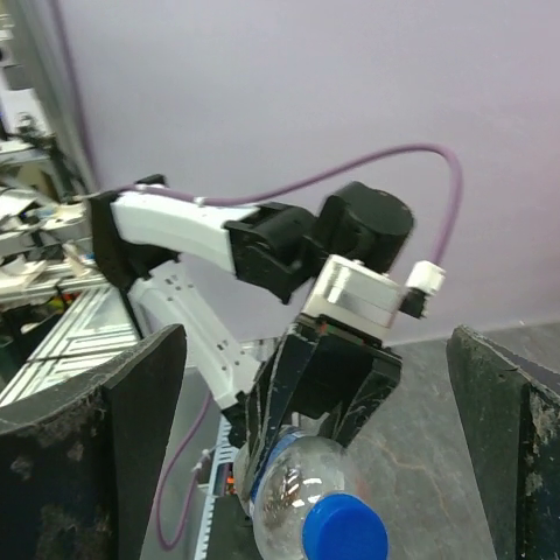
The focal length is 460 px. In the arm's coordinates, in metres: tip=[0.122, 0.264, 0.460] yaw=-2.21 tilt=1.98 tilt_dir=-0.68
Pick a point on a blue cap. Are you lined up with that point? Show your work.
Blue cap: pixel (343, 530)
Going straight down, the gripper lands at: (338, 490)
Gap right in the picture: about 0.001 m
Gap up in the picture: about -0.017 m
Picture right, in the arm's axes = (cos(yaw), sin(yaw)) = (cos(-2.21), sin(-2.21)) = (-0.597, -0.803)
Picture up, in the arm's axes = (-sin(yaw), cos(yaw)) = (0.803, -0.597)
Move = gap right * picture right + gap up * picture up = 0.001 * (-0.597, -0.803) + (-0.017) * (0.803, -0.597) = (-0.014, 0.009) m
New position = tip + move = (0.122, 0.264) + (-0.014, 0.009) = (0.108, 0.273) m
Length of the move = sqrt((-0.014)^2 + 0.009^2) = 0.017 m
Lined up (within 0.02 m)? 0.017 < 0.02, so yes
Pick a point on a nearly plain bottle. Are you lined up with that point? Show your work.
Nearly plain bottle: pixel (299, 498)
Going straight down, the gripper lands at: (338, 490)
Gap right in the picture: about -0.020 m
Gap up in the picture: about 0.017 m
Picture right, in the arm's axes = (cos(yaw), sin(yaw)) = (cos(-2.21), sin(-2.21)) = (-0.597, -0.803)
Picture up, in the arm's axes = (-sin(yaw), cos(yaw)) = (0.803, -0.597)
Move = gap right * picture right + gap up * picture up = -0.020 * (-0.597, -0.803) + 0.017 * (0.803, -0.597) = (0.026, 0.006) m
New position = tip + move = (0.122, 0.264) + (0.026, 0.006) = (0.148, 0.270) m
Length of the move = sqrt(0.026^2 + 0.006^2) = 0.027 m
Lined up (within 0.02 m)? 0.027 >= 0.02, so no
